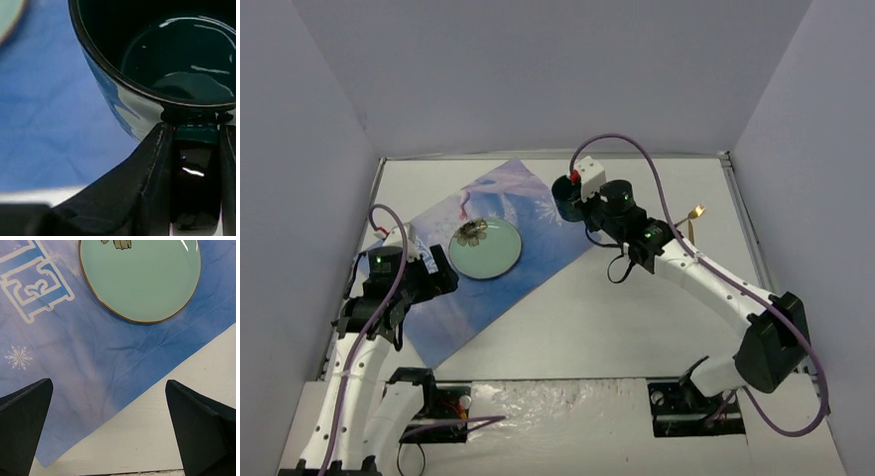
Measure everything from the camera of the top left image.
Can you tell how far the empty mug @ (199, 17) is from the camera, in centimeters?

About 20 centimeters.

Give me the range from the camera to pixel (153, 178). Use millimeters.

About 96 millimeters.

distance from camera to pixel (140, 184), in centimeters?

About 9 centimeters.

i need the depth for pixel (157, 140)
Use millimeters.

About 123 millimeters.

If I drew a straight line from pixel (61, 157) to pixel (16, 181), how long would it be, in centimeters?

About 4 centimeters.

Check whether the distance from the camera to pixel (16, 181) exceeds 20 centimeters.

Yes.

